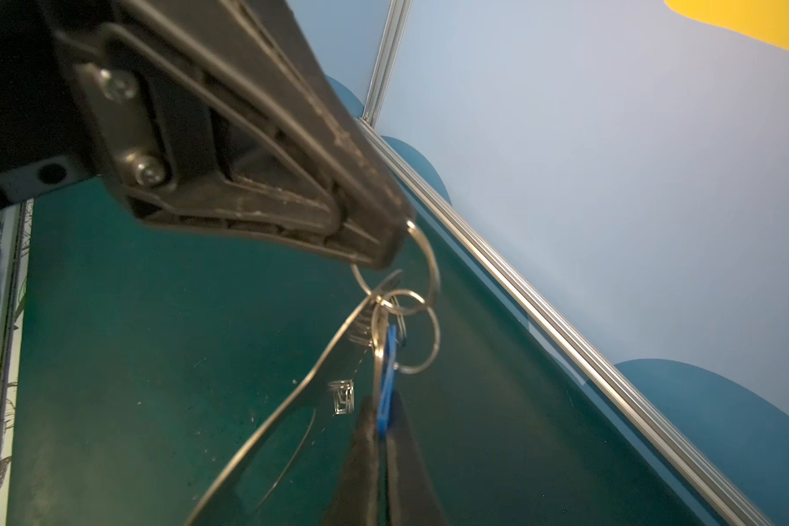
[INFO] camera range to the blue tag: 3.2 inches
